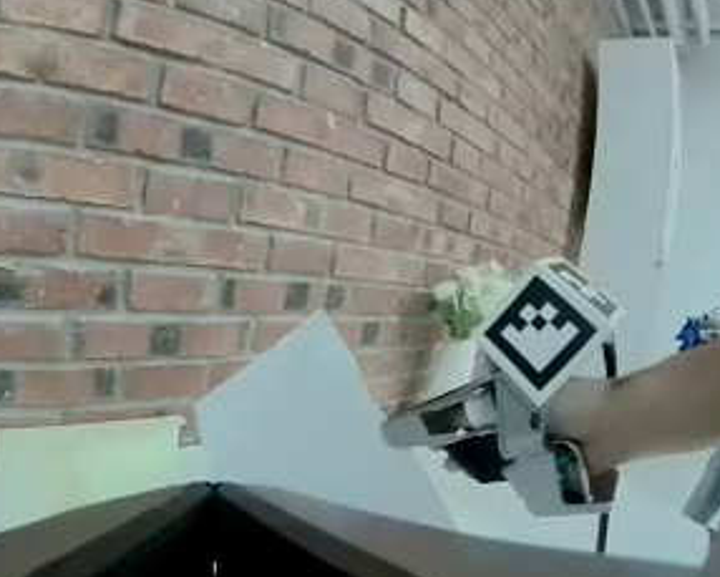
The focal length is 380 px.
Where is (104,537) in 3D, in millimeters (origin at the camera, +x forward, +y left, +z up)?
(59, 51, -55)

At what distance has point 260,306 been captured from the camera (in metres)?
0.507

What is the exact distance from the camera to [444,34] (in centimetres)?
67.8

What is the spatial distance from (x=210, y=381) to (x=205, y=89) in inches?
14.76

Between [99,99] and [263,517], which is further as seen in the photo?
[99,99]

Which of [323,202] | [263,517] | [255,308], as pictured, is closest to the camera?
[263,517]

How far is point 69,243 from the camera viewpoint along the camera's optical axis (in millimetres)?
308

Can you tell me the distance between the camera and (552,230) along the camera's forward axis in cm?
127.2

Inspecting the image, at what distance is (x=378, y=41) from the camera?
56.2cm

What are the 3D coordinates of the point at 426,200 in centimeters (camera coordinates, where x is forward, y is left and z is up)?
(72.3, -12.6, 16.0)

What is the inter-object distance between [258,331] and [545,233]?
1037mm

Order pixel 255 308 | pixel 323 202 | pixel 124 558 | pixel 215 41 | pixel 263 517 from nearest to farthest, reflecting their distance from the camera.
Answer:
pixel 124 558 < pixel 263 517 < pixel 215 41 < pixel 255 308 < pixel 323 202

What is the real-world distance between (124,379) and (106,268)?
0.466 ft

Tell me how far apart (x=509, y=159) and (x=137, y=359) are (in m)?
0.928

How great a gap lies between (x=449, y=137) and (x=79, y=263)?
677 millimetres

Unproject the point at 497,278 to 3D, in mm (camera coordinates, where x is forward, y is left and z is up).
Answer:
(754, -261, 20)

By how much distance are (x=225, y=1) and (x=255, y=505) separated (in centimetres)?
50.6

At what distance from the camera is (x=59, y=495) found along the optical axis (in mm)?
261

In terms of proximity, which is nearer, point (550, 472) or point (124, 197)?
point (550, 472)

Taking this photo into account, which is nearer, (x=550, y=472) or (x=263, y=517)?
(x=263, y=517)

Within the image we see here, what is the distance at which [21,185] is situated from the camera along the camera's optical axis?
261 mm

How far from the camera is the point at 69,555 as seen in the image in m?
0.049

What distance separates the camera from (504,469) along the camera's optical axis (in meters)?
0.273
